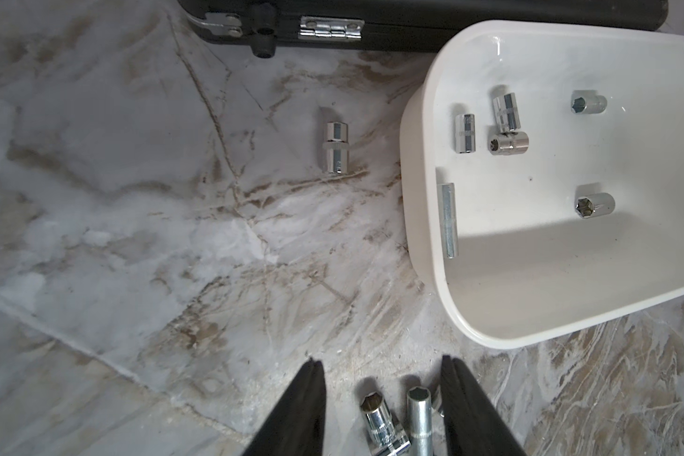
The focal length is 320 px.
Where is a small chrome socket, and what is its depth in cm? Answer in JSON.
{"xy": [510, 143], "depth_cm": 23.4}
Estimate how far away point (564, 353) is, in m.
0.272
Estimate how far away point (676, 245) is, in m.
0.251
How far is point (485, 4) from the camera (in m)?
0.168
